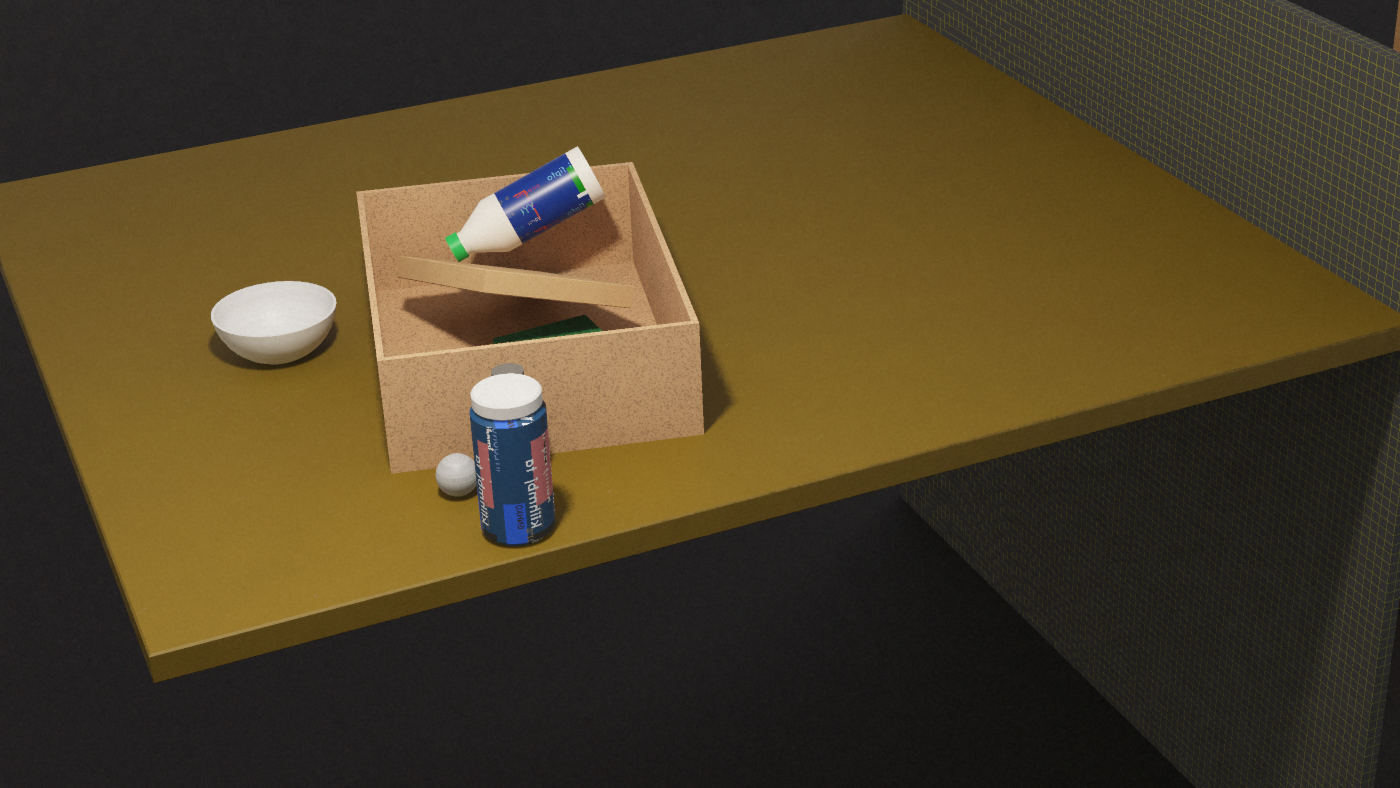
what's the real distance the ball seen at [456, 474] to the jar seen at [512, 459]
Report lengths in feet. 0.4 ft
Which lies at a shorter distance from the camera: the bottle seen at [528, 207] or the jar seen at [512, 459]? The jar
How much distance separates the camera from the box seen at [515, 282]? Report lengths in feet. 7.1 ft
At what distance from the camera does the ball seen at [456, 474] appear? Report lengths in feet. 6.6 ft
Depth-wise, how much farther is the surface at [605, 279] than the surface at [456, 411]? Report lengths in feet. 1.2 ft
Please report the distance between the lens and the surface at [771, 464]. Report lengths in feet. 6.8 ft
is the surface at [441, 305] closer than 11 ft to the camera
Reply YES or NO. YES
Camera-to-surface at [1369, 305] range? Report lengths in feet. 7.6 ft
